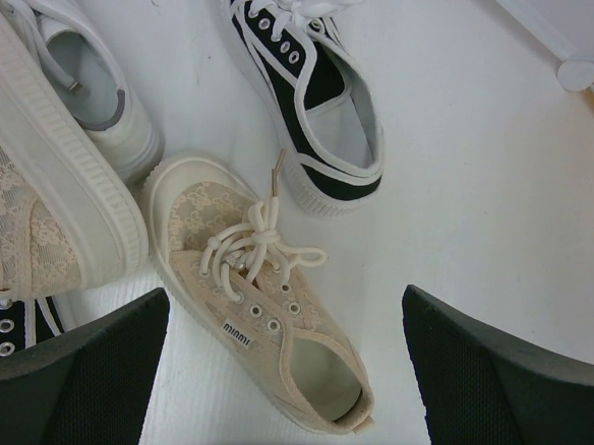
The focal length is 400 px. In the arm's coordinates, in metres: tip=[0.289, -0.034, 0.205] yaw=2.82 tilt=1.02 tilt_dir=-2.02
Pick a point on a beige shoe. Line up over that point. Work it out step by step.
Beige shoe: at (227, 264)
Spot straight below the gripper: (245, 296)
Error right in the picture ≈ -0.013 m
Error up in the picture ≈ 0.021 m
Picture right, in the arm's axes = (cos(yaw), sin(yaw)) = (cos(2.82), sin(2.82)) = (-0.949, 0.316)
Picture up, in the arm's axes = (-sin(yaw), cos(yaw)) = (-0.316, -0.949)
Move = error right · picture right + error up · picture up = -0.013 · (-0.949, 0.316) + 0.021 · (-0.316, -0.949) = (0.006, -0.024) m
Goal = tip + move = (0.289, -0.034) + (0.006, -0.024) = (0.295, -0.058) m
Length of the move = √(0.006² + (-0.024)²) = 0.025 m
Lined up before the move (within 0.02 m)? 0.025 ≥ 0.02, so no
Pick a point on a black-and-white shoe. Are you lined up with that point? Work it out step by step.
Black-and-white shoe: at (284, 45)
Spot straight below the gripper: (245, 296)
Error right in the picture ≈ 0.023 m
Error up in the picture ≈ 0.177 m
Picture right, in the arm's axes = (cos(yaw), sin(yaw)) = (cos(2.82), sin(2.82)) = (-0.949, 0.316)
Picture up, in the arm's axes = (-sin(yaw), cos(yaw)) = (-0.316, -0.949)
Move = error right · picture right + error up · picture up = 0.023 · (-0.949, 0.316) + 0.177 · (-0.316, -0.949) = (-0.078, -0.161) m
Goal = tip + move = (0.289, -0.034) + (-0.078, -0.161) = (0.211, -0.195) m
Length of the move = √((-0.078)² + (-0.161)²) = 0.179 m
Lined up (within 0.02 m)? 0.179 ≥ 0.02, so no
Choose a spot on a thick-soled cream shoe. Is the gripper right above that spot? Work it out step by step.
Thick-soled cream shoe: at (60, 226)
Spot straight below the gripper: (245, 296)
Error right in the picture ≈ -0.108 m
Error up in the picture ≈ 0.038 m
Picture right, in the arm's axes = (cos(yaw), sin(yaw)) = (cos(2.82), sin(2.82)) = (-0.949, 0.316)
Picture up, in the arm's axes = (-sin(yaw), cos(yaw)) = (-0.316, -0.949)
Move = error right · picture right + error up · picture up = -0.108 · (-0.949, 0.316) + 0.038 · (-0.316, -0.949) = (0.090, -0.070) m
Goal = tip + move = (0.289, -0.034) + (0.090, -0.070) = (0.379, -0.104) m
Length of the move = √(0.090² + (-0.070)²) = 0.114 m
Lined up (within 0.02 m)? 0.114 ≥ 0.02, so no
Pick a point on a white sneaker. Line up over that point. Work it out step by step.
White sneaker: at (60, 38)
Spot straight below the gripper: (245, 296)
Error right in the picture ≈ -0.134 m
Error up in the picture ≈ 0.181 m
Picture right, in the arm's axes = (cos(yaw), sin(yaw)) = (cos(2.82), sin(2.82)) = (-0.949, 0.316)
Picture up, in the arm's axes = (-sin(yaw), cos(yaw)) = (-0.316, -0.949)
Move = error right · picture right + error up · picture up = -0.134 · (-0.949, 0.316) + 0.181 · (-0.316, -0.949) = (0.070, -0.214) m
Goal = tip + move = (0.289, -0.034) + (0.070, -0.214) = (0.359, -0.248) m
Length of the move = √(0.070² + (-0.214)²) = 0.225 m
Lined up before the move (within 0.02 m)? 0.225 ≥ 0.02, so no
